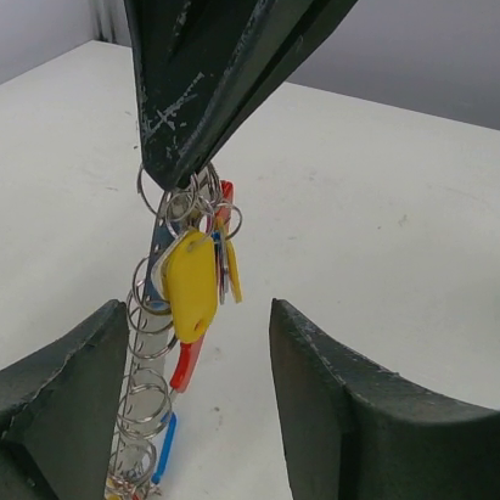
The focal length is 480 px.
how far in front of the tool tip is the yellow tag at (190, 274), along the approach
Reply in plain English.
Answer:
The approach depth from the fingertips to the yellow tag at (190, 274) is about 0.011 m.
